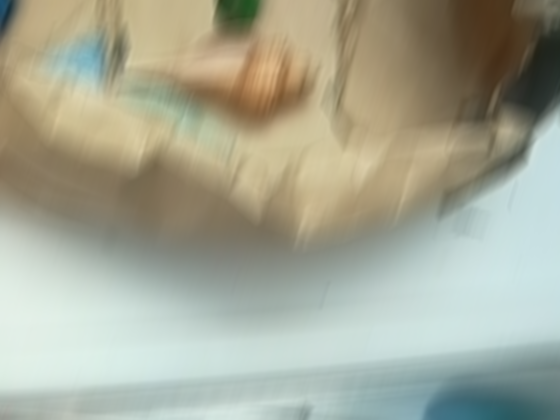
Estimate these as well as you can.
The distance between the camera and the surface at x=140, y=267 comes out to 293 millimetres.
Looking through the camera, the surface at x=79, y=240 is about 289 millimetres away.
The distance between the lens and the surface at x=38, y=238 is 285 millimetres.
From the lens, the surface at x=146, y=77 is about 285 millimetres away.
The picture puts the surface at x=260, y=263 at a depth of 303 millimetres.
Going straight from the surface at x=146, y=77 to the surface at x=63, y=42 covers 43 millimetres.
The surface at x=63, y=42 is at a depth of 286 millimetres.
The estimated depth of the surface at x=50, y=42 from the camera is 285 millimetres.
